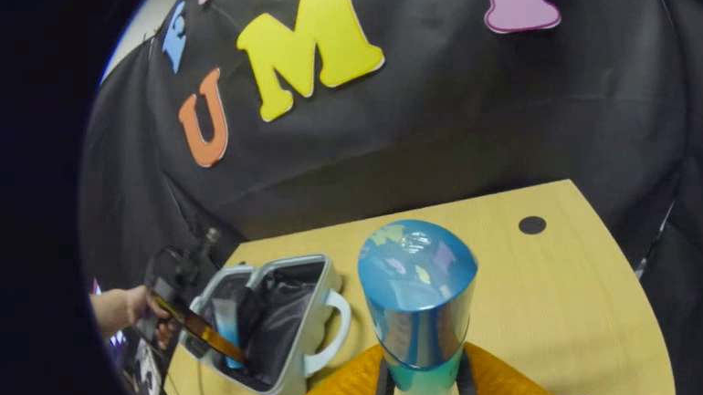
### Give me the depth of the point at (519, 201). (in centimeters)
59.7 centimeters

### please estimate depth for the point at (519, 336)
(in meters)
0.326 meters

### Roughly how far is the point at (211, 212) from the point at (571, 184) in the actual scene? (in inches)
40.9 inches

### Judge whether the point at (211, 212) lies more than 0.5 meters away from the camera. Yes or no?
yes

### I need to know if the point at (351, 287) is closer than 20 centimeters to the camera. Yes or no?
no

